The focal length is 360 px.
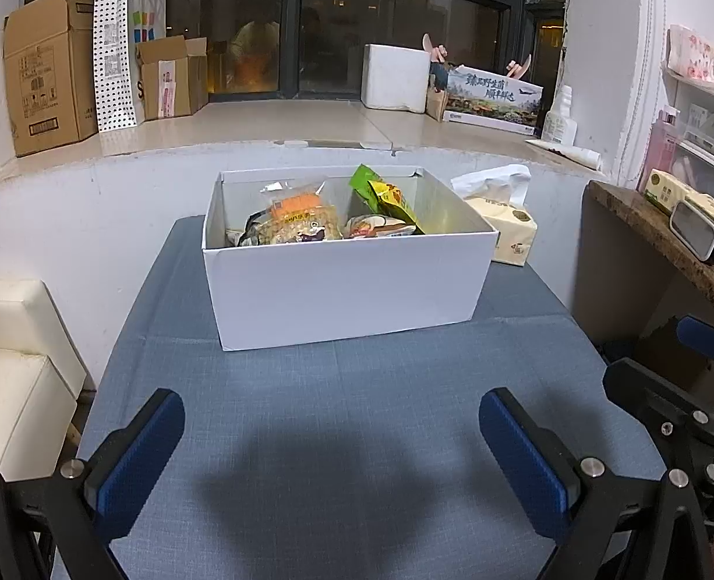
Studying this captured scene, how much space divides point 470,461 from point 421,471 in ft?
0.149

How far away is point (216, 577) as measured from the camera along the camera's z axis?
0.173 meters

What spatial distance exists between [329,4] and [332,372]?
104.3 cm

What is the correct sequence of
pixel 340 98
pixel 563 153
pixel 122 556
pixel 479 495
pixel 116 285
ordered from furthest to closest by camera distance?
pixel 340 98, pixel 563 153, pixel 116 285, pixel 479 495, pixel 122 556

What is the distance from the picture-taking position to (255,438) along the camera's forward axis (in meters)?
0.273

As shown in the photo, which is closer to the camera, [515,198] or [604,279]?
[515,198]

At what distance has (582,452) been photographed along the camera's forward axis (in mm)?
274

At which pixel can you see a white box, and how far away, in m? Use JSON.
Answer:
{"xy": [347, 285], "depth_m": 0.331}

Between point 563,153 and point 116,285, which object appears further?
point 563,153

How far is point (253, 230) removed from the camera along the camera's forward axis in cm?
37.2

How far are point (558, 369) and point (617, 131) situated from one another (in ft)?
2.114

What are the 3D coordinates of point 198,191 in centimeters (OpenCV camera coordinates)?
(-27.0, -17.0, 55.7)

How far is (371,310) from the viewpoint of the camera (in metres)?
0.360

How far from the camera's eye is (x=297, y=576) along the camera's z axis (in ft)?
0.608

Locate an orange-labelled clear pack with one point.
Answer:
(297, 218)

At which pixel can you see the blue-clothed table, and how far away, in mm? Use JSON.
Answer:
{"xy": [342, 466], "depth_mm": 262}

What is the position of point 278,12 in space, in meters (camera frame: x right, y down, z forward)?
(-0.216, -0.820, 0.805)

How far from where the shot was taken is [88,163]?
0.479 metres

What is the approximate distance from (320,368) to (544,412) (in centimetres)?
23.4

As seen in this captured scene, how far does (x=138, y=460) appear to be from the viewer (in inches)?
2.79

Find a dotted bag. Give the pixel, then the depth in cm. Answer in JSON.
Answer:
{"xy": [125, 52], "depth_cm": 55.6}
